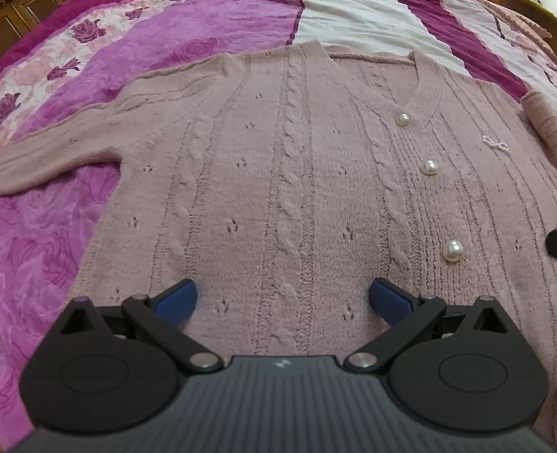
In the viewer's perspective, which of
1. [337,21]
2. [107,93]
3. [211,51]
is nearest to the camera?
[107,93]

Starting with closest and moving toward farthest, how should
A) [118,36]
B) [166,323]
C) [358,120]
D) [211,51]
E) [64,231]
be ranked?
[166,323]
[64,231]
[358,120]
[211,51]
[118,36]

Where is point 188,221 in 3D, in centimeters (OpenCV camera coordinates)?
(-5.8, -0.3, 16.8)

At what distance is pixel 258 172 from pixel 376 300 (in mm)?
113

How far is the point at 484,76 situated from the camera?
0.975 feet

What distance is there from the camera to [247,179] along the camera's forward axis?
180 mm

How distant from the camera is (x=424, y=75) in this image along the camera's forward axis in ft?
0.88

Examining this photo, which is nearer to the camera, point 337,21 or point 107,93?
point 107,93

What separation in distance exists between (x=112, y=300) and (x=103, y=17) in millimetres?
887

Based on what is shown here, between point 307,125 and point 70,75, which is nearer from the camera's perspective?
point 307,125

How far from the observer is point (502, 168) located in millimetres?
181

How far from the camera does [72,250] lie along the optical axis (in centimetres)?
15.6

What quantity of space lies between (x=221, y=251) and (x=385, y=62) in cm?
31.1

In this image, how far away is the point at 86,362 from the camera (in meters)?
0.05

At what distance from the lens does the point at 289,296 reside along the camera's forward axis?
0.471 ft

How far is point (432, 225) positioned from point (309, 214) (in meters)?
0.08

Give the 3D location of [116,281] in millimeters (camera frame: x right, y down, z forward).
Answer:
(-99, 35, 143)

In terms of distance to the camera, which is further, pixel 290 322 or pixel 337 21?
pixel 337 21

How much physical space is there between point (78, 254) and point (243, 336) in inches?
5.20

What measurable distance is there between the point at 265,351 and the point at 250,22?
531 millimetres

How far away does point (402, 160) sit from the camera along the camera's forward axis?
0.19 metres

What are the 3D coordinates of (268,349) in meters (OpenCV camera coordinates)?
(-0.005, 0.063, 0.129)

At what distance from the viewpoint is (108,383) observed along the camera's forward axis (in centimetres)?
4.5
